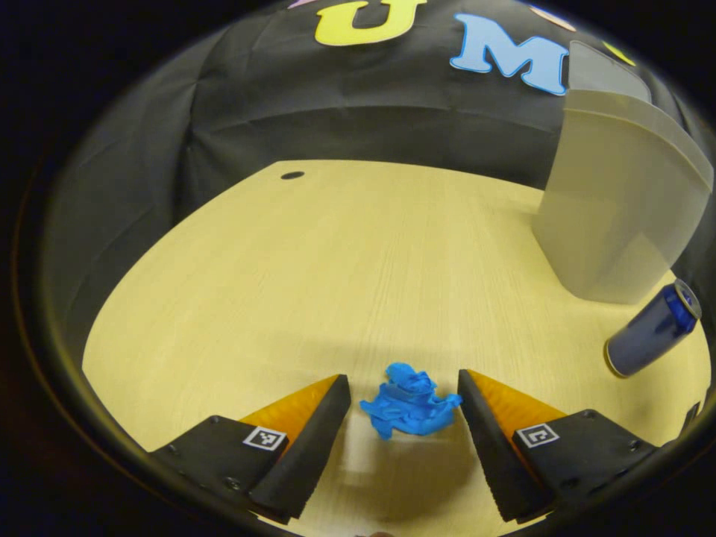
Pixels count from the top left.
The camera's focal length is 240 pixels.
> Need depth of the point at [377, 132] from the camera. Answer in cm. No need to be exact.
61 cm
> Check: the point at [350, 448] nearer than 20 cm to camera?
yep
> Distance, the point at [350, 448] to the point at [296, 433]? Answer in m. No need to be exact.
0.08 m
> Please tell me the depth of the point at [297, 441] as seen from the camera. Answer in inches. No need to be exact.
3 in
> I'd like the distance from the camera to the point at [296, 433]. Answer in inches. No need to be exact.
3 in
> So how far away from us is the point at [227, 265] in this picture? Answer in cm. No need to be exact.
29 cm
